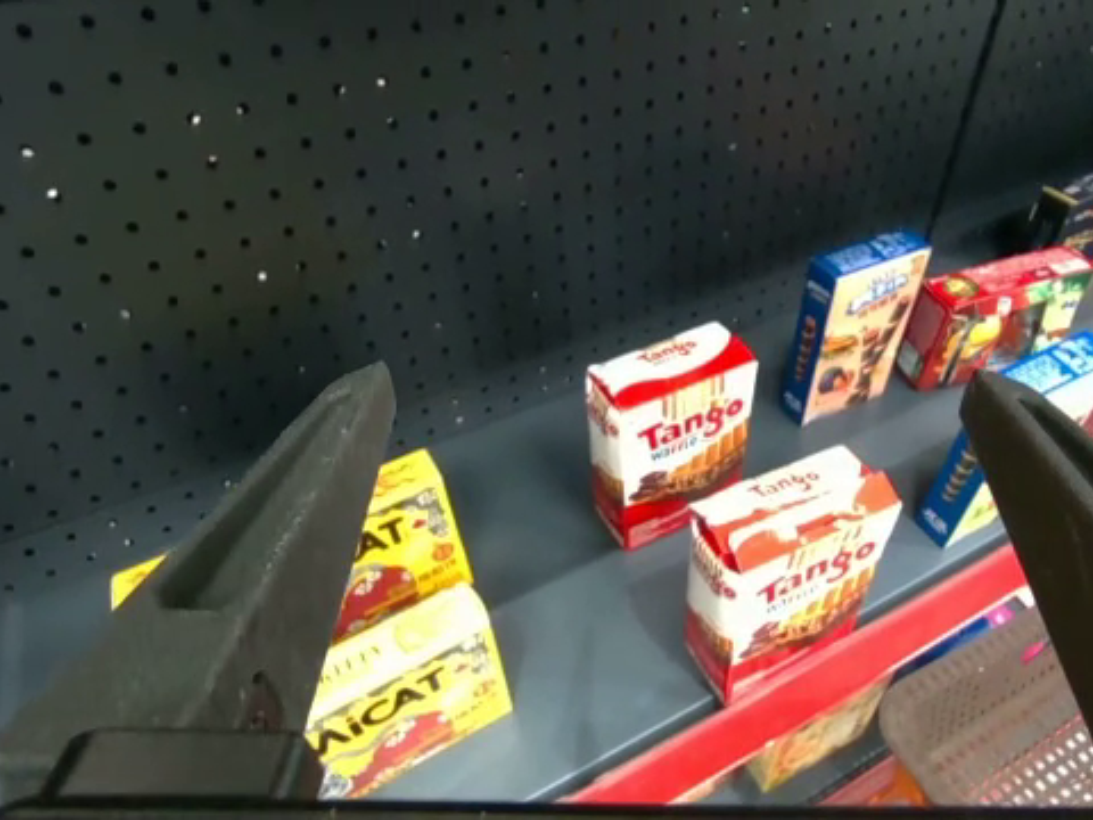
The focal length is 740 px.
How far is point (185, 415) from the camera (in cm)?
46.8
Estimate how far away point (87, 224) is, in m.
0.38
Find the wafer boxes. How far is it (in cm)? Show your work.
Location: (675, 433)
Endpoints: (592, 464), (753, 405)
Apparent size = sqrt((753 - 592)^2 + (464 - 405)^2) = 171 px
Physical size ≈ 10.8 cm
Distance = focal length * physical size / apparent size = 740 * 10.8 / 171 = 46.7 cm
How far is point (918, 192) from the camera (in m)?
0.68
